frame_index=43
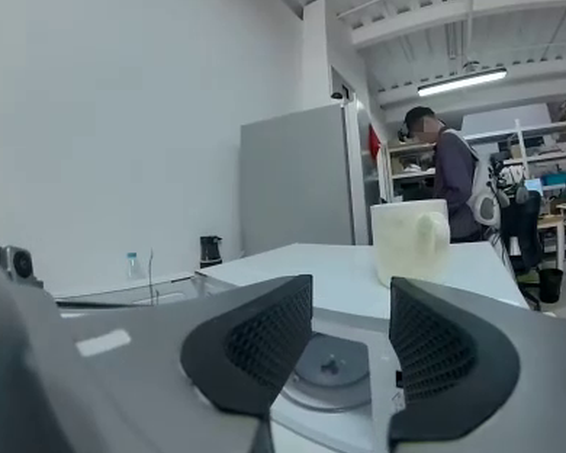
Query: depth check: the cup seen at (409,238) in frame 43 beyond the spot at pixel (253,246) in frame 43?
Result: nope
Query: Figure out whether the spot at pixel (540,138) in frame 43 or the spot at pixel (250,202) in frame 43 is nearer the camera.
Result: spot at pixel (250,202) in frame 43
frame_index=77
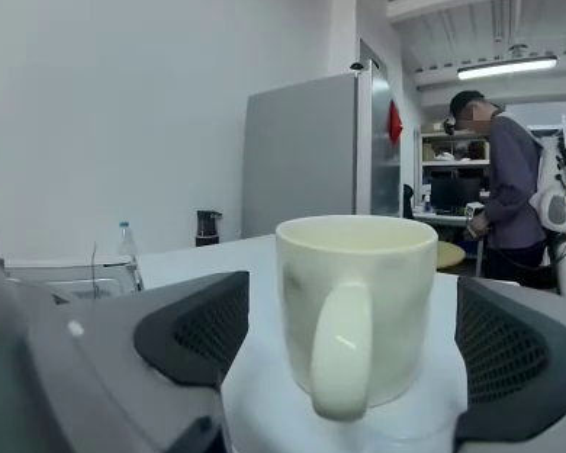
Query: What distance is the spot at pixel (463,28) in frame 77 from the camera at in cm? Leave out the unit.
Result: 116.0
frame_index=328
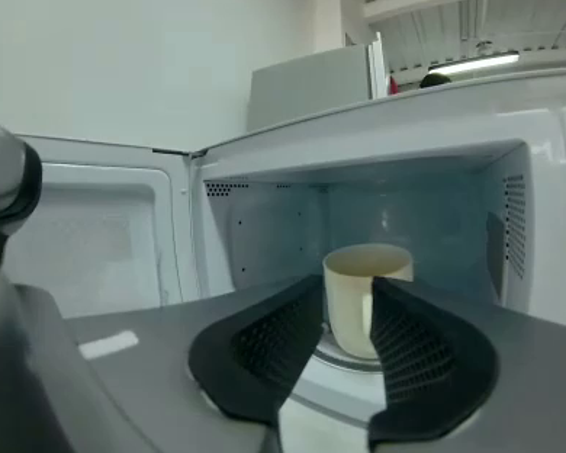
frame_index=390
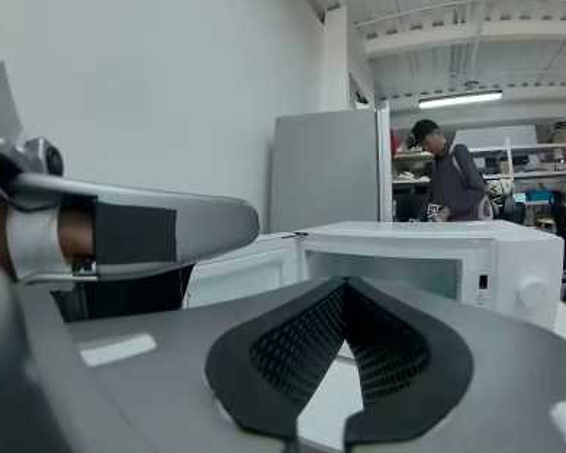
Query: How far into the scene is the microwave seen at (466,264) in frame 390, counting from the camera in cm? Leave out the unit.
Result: 24.5
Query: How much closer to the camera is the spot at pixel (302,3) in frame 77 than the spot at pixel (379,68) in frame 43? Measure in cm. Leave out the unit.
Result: 128.2
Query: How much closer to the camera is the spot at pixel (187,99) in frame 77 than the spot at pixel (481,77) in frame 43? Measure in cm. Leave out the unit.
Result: 63.5
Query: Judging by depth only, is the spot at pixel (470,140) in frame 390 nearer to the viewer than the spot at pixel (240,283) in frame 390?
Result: nope
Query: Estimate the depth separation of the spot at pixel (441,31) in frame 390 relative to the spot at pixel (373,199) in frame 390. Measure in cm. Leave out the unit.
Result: 40.7
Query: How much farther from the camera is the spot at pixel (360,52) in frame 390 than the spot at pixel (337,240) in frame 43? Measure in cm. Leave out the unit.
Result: 88.2
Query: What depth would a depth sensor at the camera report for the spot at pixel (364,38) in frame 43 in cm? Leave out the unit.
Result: 155.2
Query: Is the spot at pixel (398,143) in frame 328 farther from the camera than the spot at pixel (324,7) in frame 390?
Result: nope
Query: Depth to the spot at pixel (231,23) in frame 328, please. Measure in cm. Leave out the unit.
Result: 76.8
